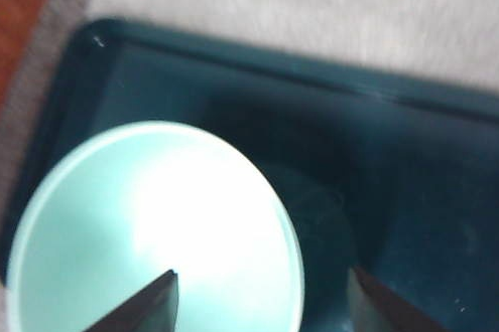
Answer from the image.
Input: You're trying to reach the dark tray at pixel (434, 187). Move left or right?
Output: right
Input: My fingers vs the bowl at pixel (153, 257): how far apart, left to right? Give it in mm. Leave out the unit. Count right as positive.
Output: -53
Input: How far in the gripper's pointing direction does the dark tray at pixel (434, 187) lie beyond the fingertips? Give it in mm. Leave out the unit.
Output: 72
Input: By how much should the gripper move forward to bring its tips level with the bowl at pixel (153, 257)? Give it in mm. Leave out the unit.
Output: 89
